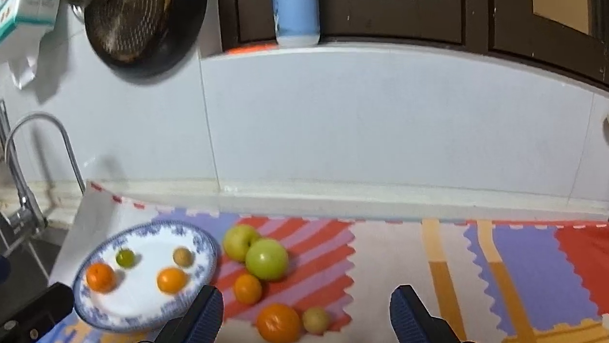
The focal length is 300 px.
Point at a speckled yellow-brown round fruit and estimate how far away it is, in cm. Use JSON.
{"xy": [182, 256], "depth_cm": 35.7}
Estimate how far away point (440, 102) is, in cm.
33.7
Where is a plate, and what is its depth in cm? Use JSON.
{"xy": [137, 304], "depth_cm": 30.6}
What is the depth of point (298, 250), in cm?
39.4
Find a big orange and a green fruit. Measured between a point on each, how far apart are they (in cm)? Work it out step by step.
Big orange: pixel (279, 324), depth ≈ 25.7 cm
Green fruit: pixel (266, 258), depth ≈ 32.5 cm
Gap across the image ≈ 5.3 cm
Depth gap = 32.5 - 25.7 = 6.8 cm
Straight-line distance = √(gap across the image² + depth gap²) = √(5.3² + 6.8²) = 8.6 cm
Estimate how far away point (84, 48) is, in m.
0.35
